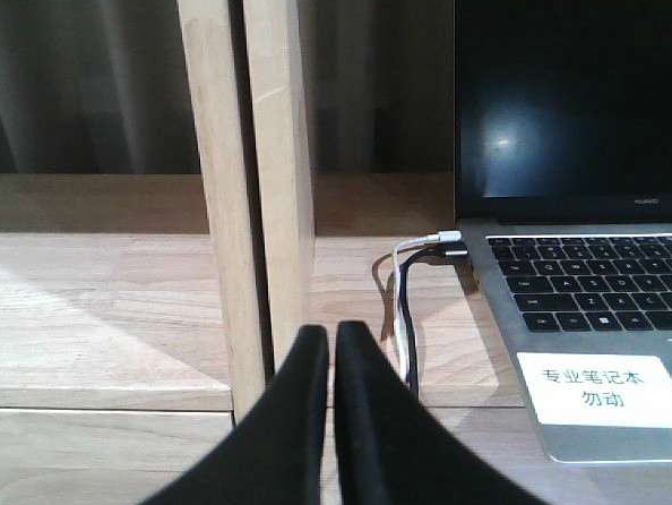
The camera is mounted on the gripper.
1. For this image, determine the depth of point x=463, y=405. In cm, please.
Roughly 32.6 cm.
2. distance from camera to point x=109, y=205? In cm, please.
Looks like 51.4 cm.
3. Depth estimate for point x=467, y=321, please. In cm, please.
Point x=467, y=321 sits about 36.9 cm away.
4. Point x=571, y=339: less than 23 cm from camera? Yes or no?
No
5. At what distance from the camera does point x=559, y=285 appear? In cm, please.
It's 38.0 cm away.
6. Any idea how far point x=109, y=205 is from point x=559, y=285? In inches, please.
Just about 15.3 in.
